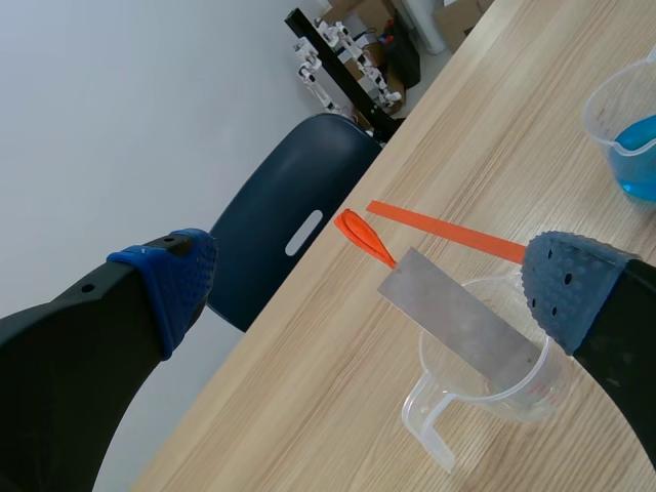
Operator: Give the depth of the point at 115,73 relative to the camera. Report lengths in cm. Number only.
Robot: 112.6
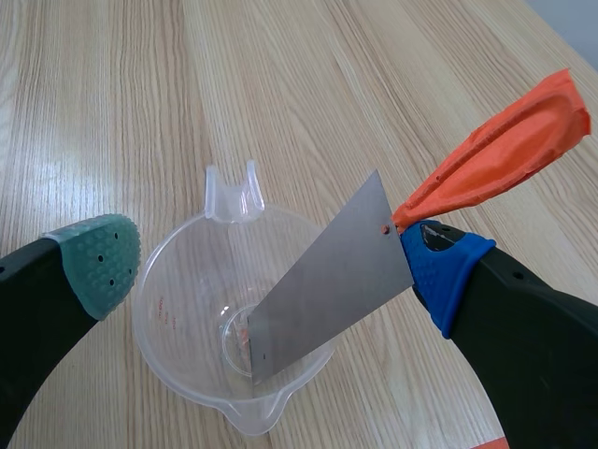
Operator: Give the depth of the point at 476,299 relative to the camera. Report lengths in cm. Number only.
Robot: 8.8
